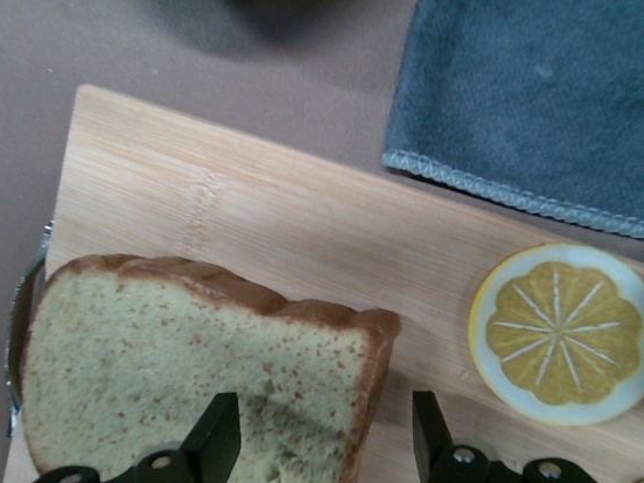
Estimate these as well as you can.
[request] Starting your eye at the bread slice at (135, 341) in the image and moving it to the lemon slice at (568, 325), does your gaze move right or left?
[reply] right
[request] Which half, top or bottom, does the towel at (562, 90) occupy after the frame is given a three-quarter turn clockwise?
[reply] top
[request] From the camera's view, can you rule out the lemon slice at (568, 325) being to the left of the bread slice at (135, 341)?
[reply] yes
